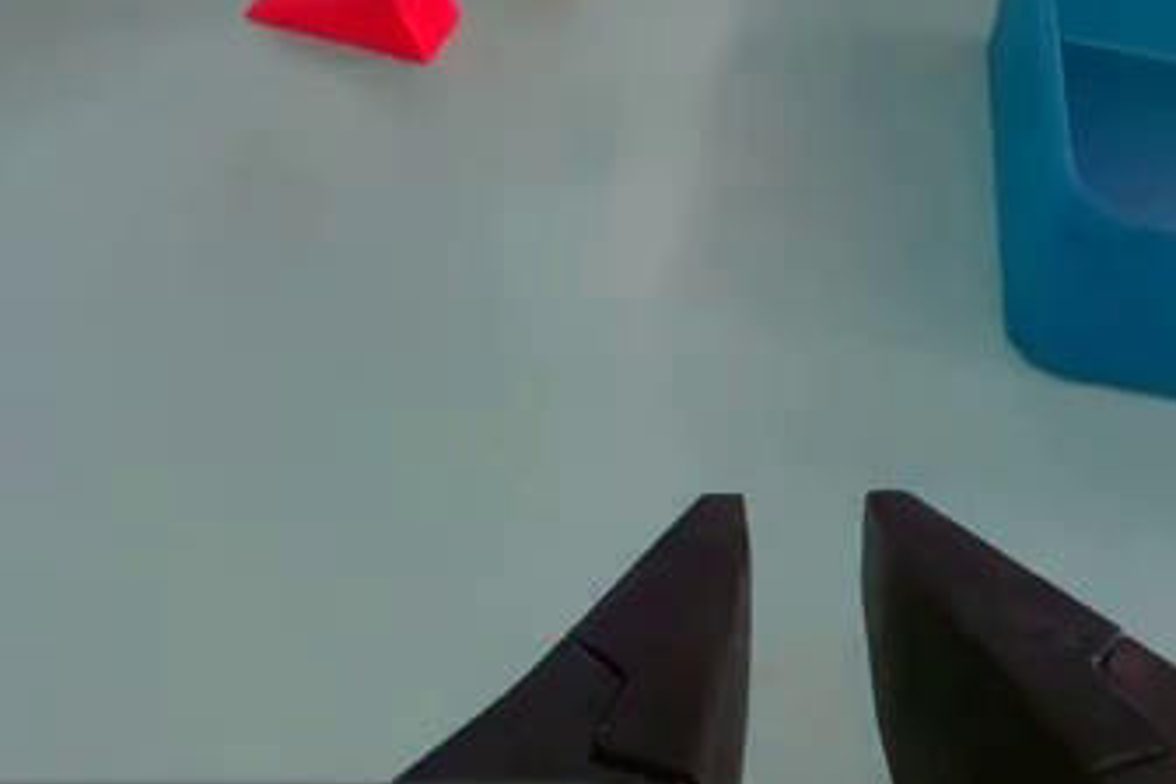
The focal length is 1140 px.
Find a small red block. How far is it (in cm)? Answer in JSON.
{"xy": [372, 1], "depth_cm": 36.0}
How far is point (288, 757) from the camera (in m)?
0.228
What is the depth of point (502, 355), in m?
0.299
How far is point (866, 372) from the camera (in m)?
0.312
